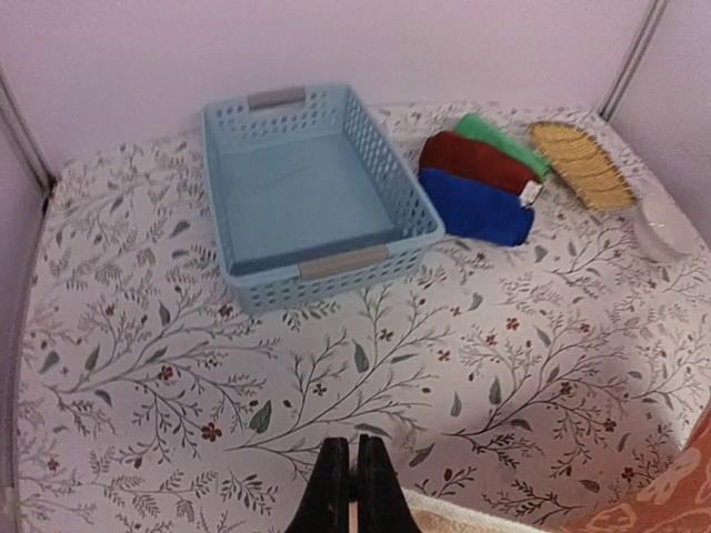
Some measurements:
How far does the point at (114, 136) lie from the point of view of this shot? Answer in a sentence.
That's 498 mm.
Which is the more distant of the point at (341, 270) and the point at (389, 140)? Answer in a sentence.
I think the point at (389, 140).
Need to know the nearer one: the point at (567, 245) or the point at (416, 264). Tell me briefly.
the point at (416, 264)
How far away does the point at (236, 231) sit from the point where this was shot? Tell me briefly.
Approximately 429 mm.
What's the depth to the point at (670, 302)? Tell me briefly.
Looks like 427 mm.
